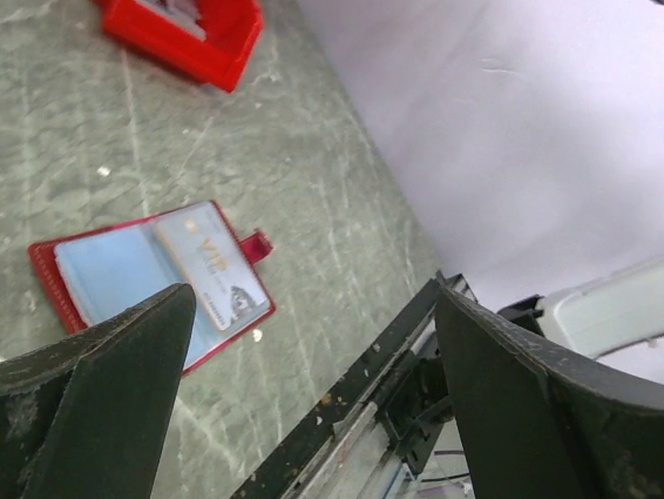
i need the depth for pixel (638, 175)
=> Looks like 23.5in.
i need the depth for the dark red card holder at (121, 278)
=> Looks like 10.6in.
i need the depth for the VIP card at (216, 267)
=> Looks like 12.9in.
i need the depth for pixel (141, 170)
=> Looks like 12.9in.
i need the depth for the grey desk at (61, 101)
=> Looks like 11.8in.
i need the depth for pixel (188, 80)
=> Looks like 16.4in.
